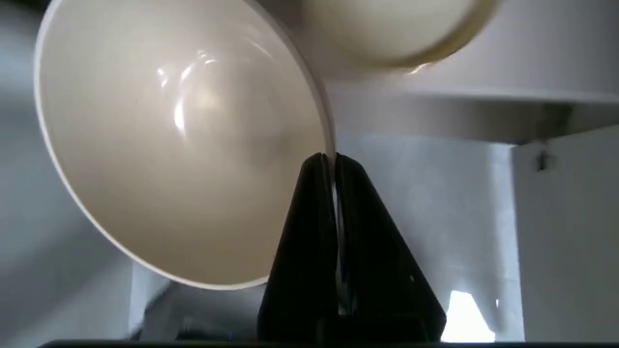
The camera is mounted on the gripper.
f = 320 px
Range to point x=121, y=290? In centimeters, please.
85.1
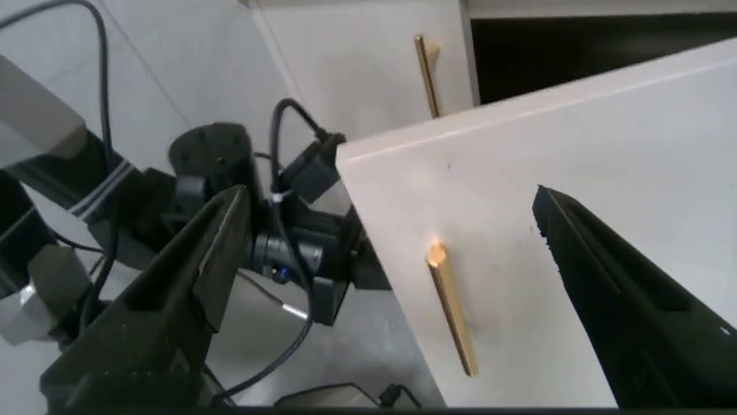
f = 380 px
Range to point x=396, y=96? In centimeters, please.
57.2
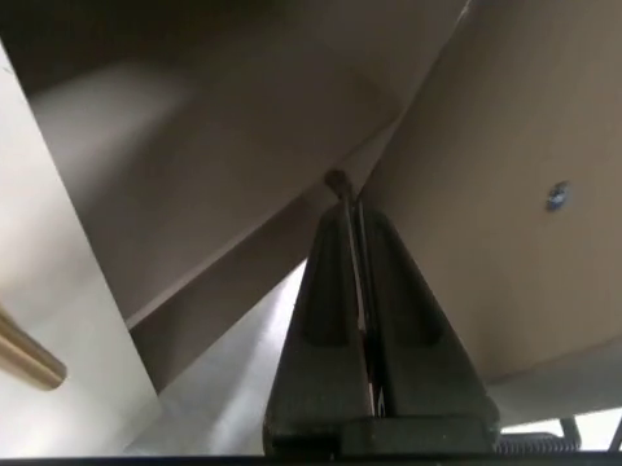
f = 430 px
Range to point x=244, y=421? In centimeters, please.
63.5
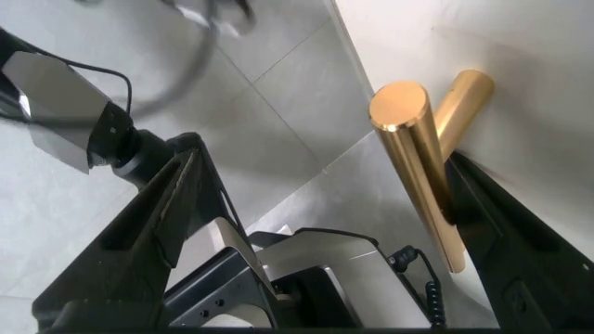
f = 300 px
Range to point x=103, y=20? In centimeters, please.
50.4
